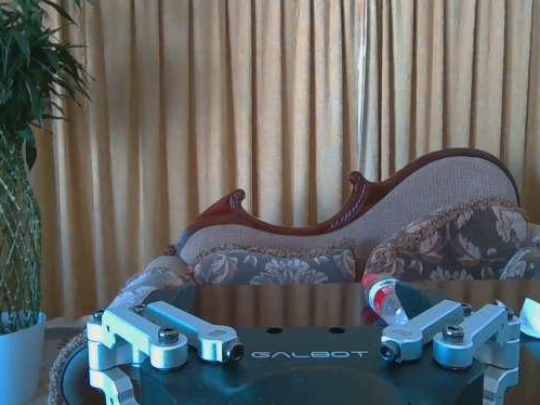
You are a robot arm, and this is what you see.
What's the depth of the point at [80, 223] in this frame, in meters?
About 2.534 m.
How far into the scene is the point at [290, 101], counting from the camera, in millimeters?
About 2500 mm.
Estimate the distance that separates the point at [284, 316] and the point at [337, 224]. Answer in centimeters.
About 139.7 cm.
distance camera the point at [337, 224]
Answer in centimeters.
About 204.0 cm.
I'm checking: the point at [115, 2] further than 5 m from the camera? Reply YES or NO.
NO.
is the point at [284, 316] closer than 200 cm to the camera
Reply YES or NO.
YES.
